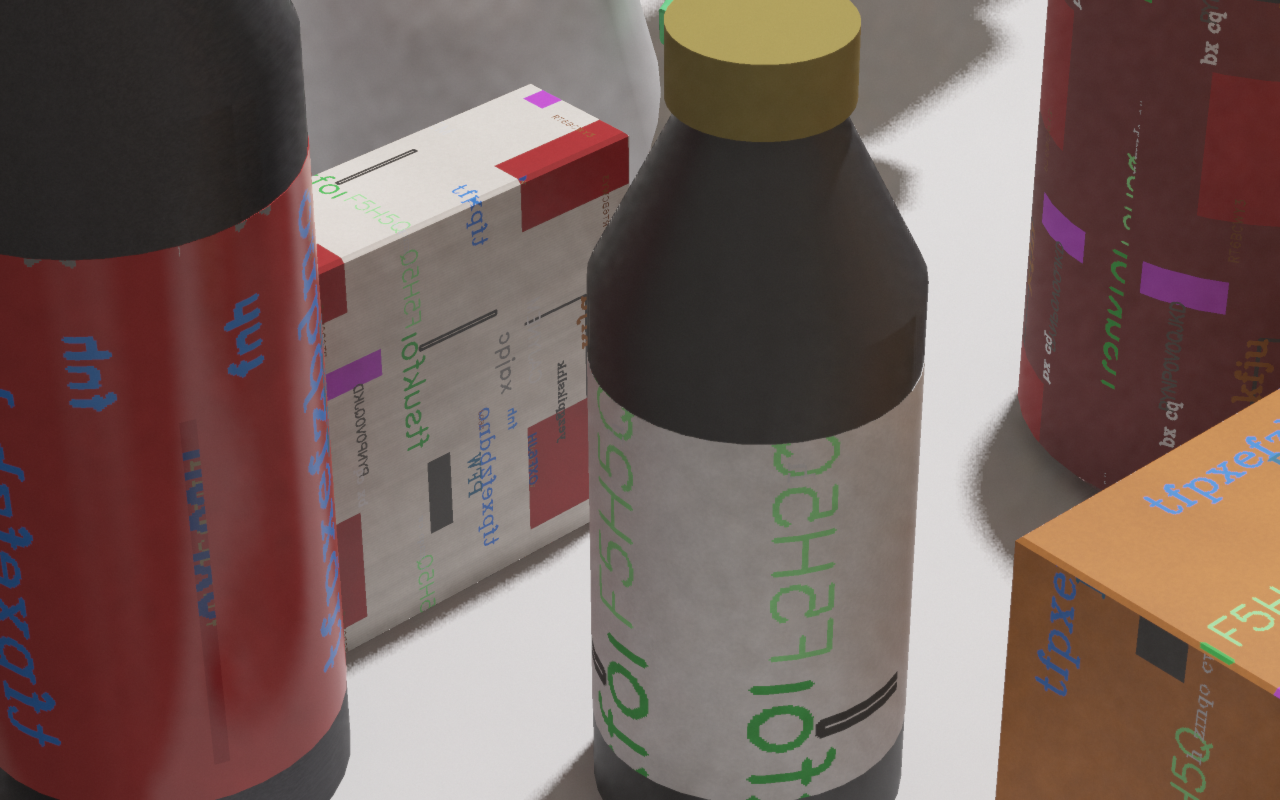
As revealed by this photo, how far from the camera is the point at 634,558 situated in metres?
0.504

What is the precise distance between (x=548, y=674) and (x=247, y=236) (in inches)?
5.28

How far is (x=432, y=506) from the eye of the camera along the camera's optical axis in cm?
57.9

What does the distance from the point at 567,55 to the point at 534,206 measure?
2.66 inches

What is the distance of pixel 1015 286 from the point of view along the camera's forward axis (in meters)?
0.689

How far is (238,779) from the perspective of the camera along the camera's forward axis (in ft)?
1.717

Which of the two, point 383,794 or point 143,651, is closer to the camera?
point 143,651

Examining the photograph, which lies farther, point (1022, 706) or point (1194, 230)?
point (1194, 230)

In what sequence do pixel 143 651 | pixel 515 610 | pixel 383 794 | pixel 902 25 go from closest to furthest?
1. pixel 143 651
2. pixel 383 794
3. pixel 515 610
4. pixel 902 25

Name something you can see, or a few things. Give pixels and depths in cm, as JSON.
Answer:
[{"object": "bottle", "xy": [754, 427], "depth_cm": 48.0}]

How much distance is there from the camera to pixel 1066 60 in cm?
58.1

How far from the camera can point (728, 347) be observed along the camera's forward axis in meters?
0.474

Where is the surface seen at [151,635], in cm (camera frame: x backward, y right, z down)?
(-50.1, -7.9, 3.8)

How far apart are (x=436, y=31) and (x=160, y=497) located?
144 mm

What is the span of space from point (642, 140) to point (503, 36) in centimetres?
8.4

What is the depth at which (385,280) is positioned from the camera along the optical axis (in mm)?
546

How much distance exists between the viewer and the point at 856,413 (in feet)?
1.588

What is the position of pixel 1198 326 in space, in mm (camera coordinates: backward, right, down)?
(-582, 105, -14)
